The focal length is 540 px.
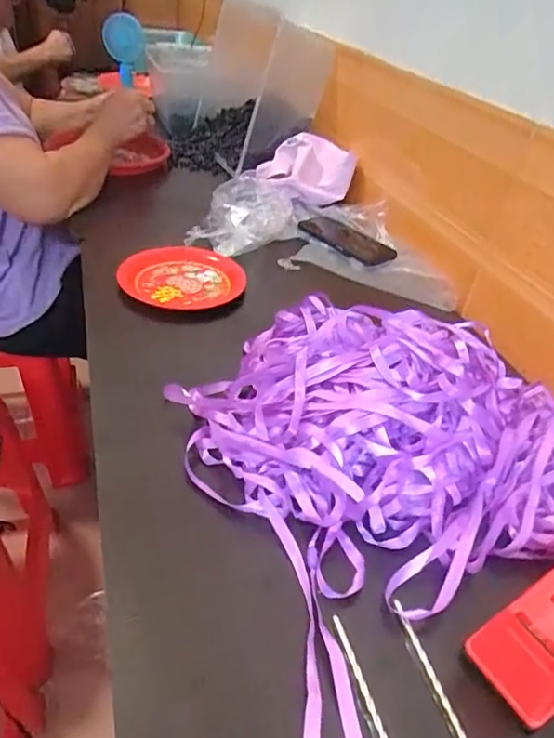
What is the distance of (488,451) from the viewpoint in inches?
18.87

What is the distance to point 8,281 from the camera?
1.030m

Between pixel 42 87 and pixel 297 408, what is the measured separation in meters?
1.893

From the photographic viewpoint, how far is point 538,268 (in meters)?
0.647

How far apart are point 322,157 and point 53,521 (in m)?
1.069

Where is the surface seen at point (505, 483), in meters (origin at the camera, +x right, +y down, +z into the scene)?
(0.202, 0.101, 0.481)

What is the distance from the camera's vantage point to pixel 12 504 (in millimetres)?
1334

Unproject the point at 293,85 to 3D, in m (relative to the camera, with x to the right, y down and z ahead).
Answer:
(0.031, -0.546, 1.049)

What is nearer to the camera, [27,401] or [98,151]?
[98,151]

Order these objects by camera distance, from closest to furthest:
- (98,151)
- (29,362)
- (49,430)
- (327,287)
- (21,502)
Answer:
(327,287), (98,151), (21,502), (29,362), (49,430)

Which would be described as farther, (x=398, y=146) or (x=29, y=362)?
(x=29, y=362)

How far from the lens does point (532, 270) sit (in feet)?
2.160

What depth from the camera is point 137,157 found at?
1.177 metres

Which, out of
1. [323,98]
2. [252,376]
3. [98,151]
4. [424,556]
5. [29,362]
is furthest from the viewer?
[29,362]

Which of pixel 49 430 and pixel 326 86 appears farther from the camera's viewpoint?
pixel 49 430

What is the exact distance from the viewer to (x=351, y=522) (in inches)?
17.61

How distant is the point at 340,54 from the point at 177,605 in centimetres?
91.0

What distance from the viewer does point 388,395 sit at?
1.506 ft

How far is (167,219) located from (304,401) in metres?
0.756

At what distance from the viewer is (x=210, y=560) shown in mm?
577

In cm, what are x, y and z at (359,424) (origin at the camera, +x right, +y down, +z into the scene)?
(6.8, 4.6, 44.9)

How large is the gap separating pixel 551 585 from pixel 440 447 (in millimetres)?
128

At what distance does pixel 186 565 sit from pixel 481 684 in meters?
0.313
